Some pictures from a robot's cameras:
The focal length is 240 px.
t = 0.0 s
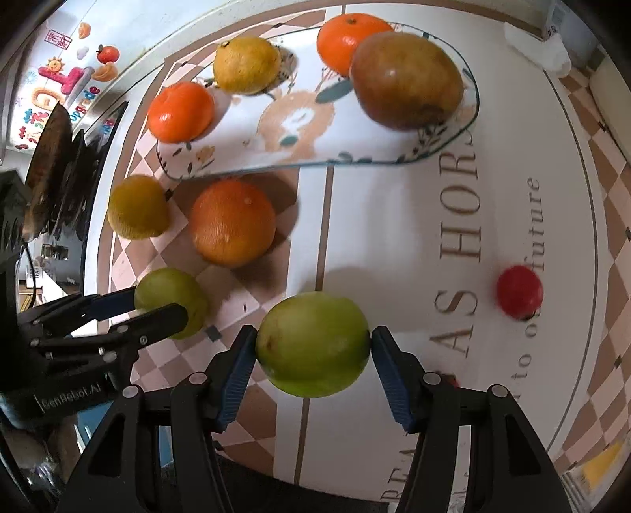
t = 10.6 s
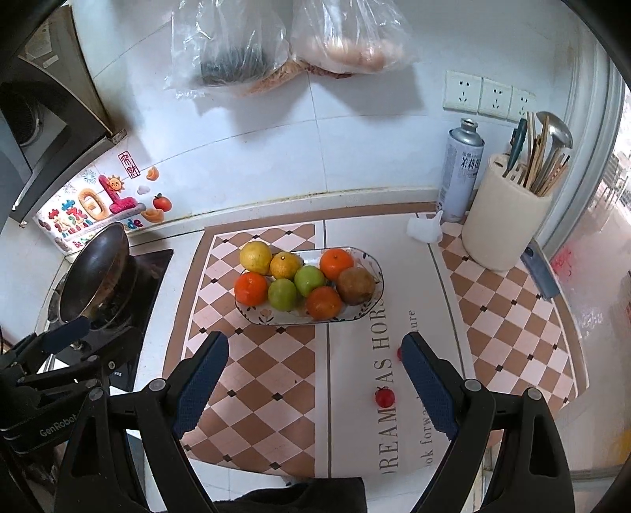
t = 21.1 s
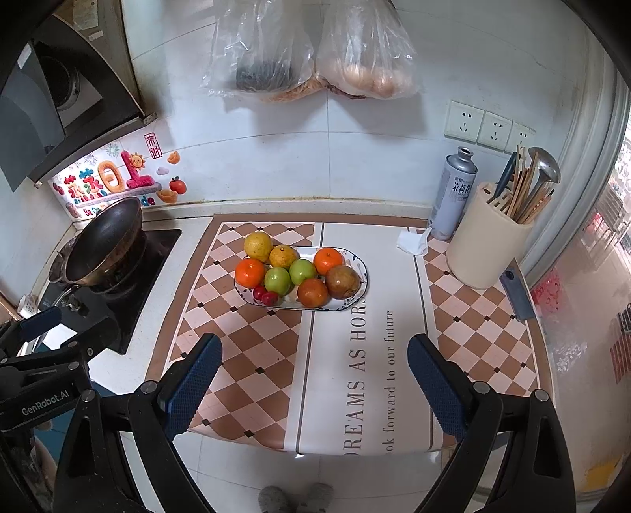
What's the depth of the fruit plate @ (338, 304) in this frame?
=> 45.9 cm
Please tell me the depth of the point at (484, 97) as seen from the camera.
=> 32.2 cm
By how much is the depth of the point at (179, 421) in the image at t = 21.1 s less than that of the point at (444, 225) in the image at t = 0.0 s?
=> 6.3 cm
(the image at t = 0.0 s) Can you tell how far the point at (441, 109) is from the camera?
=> 9.8 cm
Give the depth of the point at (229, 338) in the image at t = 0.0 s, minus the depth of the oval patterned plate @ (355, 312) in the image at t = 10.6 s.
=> -22.7 cm
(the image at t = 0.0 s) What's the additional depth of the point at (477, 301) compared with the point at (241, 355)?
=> 3.3 cm
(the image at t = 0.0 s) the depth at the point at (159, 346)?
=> 19.8 cm
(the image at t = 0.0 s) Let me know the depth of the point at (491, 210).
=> 12.1 cm
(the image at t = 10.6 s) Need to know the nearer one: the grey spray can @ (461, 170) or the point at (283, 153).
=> The grey spray can @ (461, 170)
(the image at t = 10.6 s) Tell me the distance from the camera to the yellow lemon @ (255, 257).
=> 43.0 cm
